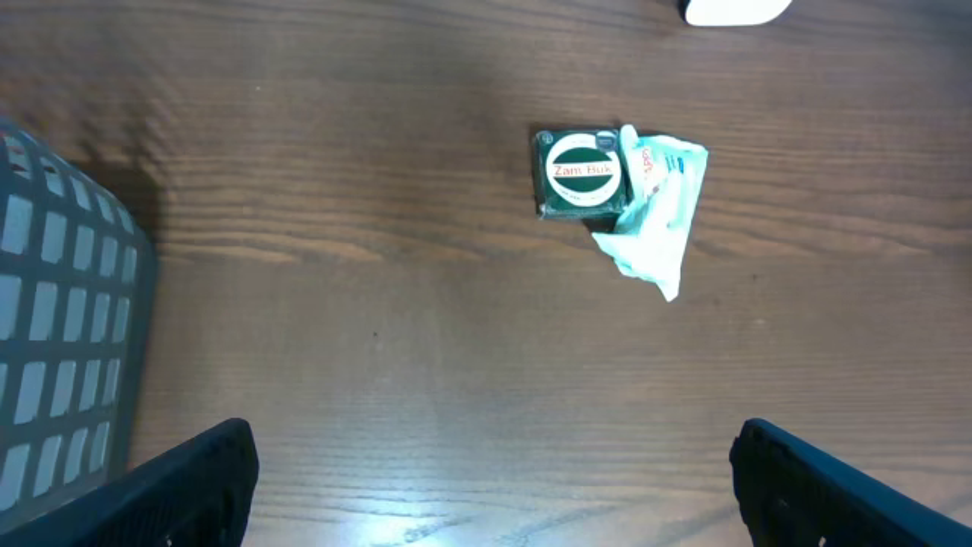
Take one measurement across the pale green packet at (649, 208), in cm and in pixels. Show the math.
Real size ≈ 10.9 cm
Endpoints: (632, 276), (669, 137)
Apparent size = √((669 - 632)² + (276 - 137)²) = 144 px
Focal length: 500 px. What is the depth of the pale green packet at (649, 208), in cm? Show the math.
Distance from the camera = focal length · real size / apparent size = 500 · 10.9 / 144 = 37.8 cm
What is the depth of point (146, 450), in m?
0.33
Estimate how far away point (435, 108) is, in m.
0.39
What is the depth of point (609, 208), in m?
0.36
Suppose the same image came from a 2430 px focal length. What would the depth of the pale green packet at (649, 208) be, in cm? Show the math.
Distance from the camera = focal length · real size / apparent size = 2430 · 10.9 / 144 = 183.9 cm
